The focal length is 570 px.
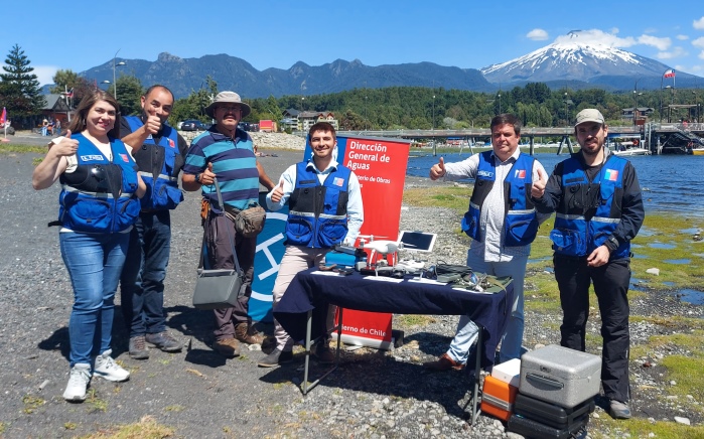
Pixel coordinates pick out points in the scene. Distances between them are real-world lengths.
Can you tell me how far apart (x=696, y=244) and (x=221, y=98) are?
573 inches

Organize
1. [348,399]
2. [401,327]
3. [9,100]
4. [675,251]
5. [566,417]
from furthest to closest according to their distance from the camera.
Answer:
[9,100]
[675,251]
[401,327]
[348,399]
[566,417]

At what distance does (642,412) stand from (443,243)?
870 centimetres

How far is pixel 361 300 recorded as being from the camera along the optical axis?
4629 mm

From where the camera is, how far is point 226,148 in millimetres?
5613

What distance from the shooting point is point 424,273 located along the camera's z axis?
4.79 meters

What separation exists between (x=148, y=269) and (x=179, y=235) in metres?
7.46

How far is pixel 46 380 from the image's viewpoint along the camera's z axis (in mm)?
4871

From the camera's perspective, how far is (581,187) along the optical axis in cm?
475

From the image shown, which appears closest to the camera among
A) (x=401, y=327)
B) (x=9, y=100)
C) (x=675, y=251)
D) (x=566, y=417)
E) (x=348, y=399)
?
(x=566, y=417)

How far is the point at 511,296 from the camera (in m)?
4.75

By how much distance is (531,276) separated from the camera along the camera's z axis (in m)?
10.5

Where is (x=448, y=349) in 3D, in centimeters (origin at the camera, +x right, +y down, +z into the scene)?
(97, 131, 572)

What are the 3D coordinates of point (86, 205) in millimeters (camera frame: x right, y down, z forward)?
(-2043, -104, 4371)

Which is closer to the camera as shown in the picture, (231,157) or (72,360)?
(72,360)

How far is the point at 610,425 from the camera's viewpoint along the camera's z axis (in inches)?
178

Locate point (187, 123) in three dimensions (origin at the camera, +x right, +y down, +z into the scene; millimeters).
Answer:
(-17564, -10291, 60875)

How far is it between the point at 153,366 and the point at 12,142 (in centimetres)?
4281

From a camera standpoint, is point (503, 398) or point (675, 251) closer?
point (503, 398)

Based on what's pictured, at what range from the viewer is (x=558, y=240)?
16.0 ft

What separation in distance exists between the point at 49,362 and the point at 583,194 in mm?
4980

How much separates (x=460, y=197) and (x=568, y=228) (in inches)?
854

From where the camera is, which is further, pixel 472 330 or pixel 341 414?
pixel 472 330
